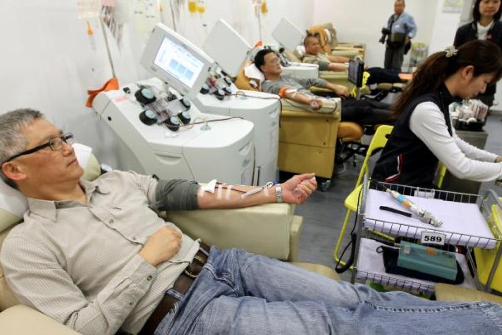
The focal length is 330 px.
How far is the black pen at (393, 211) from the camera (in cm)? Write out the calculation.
Edges: (379, 206), (412, 215)
Real size parallel to the image plane ≈ 12.2 cm
Size in the image = √((412 - 379)² + (215 - 206)²) = 34 px
Depth = focal length · real size / size in the image = 330 · 12.2 / 34 = 118.4 cm
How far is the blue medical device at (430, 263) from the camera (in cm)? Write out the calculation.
Edges: (398, 253), (457, 267)
Real size parallel to the image plane ≈ 24.0 cm
Size in the image = √((457 - 398)² + (267 - 253)²) = 61 px
Depth = focal length · real size / size in the image = 330 · 24.0 / 61 = 129.8 cm
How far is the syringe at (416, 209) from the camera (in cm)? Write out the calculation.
Edges: (386, 189), (440, 226)
Real size parallel to the image plane ≈ 23.4 cm
Size in the image = √((440 - 386)² + (226 - 189)²) = 65 px
Depth = focal length · real size / size in the image = 330 · 23.4 / 65 = 118.8 cm
